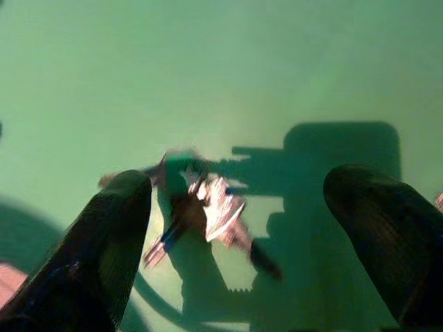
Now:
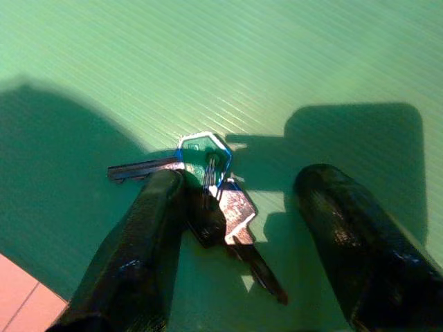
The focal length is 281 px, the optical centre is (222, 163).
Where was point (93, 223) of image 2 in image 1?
hidden
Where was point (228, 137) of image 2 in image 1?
moved
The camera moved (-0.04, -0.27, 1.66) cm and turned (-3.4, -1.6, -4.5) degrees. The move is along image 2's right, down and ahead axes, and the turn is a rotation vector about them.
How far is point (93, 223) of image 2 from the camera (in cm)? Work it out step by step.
Match in image 1: hidden, so can't triangulate
Depth ≈ 11.1 cm
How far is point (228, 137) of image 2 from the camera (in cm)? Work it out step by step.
Match in image 1: it moved, so can't triangulate
Depth ≈ 10.5 cm
